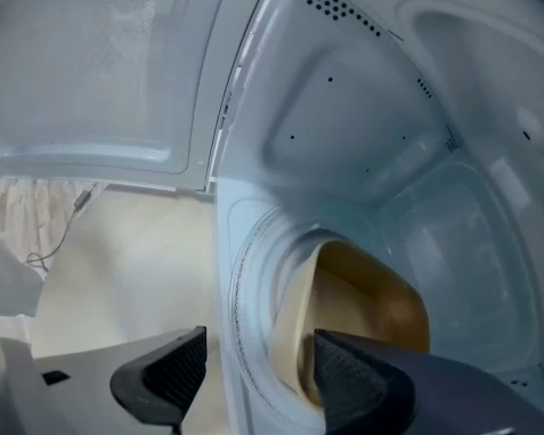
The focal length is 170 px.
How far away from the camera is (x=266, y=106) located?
0.128m

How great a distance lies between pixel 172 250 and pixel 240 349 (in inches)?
4.75

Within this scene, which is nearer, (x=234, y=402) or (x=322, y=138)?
(x=234, y=402)

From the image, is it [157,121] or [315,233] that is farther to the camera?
[315,233]

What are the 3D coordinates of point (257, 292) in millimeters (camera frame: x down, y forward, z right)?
(62, 133, -12)

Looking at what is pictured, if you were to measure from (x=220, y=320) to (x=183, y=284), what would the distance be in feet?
0.212

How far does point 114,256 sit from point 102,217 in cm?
5.3

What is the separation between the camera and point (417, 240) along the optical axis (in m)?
0.220

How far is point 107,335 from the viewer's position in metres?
0.093

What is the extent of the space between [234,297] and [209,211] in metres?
0.118

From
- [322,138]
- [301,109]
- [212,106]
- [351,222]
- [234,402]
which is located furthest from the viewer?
[351,222]

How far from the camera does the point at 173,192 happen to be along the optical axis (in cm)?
19.8

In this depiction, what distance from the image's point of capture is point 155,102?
0.369 ft

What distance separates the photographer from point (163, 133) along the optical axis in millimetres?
135

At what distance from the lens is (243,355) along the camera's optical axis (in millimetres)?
102

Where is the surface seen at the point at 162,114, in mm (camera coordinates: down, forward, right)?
(-90, 122, -89)

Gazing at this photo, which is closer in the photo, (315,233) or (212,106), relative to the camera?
(212,106)

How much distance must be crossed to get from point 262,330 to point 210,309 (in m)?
0.062

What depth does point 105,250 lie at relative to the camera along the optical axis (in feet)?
0.426

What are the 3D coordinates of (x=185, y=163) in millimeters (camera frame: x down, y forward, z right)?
(-57, 162, -86)

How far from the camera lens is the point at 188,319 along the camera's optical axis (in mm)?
134

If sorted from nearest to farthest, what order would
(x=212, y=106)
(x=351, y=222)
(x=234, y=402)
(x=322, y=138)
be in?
(x=234, y=402) → (x=212, y=106) → (x=322, y=138) → (x=351, y=222)

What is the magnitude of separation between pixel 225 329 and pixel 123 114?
20.1 cm
